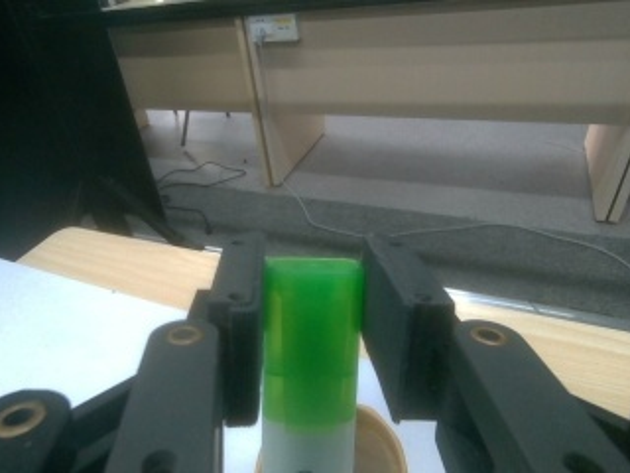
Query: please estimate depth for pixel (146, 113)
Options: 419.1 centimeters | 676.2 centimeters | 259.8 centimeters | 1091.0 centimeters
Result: 259.8 centimeters
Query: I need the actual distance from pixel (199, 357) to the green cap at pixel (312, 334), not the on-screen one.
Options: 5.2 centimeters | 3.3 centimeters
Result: 3.3 centimeters
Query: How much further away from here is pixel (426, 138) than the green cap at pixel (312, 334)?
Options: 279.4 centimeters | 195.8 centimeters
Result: 195.8 centimeters
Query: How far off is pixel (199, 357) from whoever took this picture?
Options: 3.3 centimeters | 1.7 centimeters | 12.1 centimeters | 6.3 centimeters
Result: 6.3 centimeters
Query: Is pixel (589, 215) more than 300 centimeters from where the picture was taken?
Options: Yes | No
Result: No
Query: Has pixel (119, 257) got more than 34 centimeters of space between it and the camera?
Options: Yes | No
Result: Yes
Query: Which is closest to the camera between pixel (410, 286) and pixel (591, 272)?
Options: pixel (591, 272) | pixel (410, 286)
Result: pixel (410, 286)
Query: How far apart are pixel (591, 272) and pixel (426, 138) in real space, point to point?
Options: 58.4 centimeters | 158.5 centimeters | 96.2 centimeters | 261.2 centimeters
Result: 96.2 centimeters
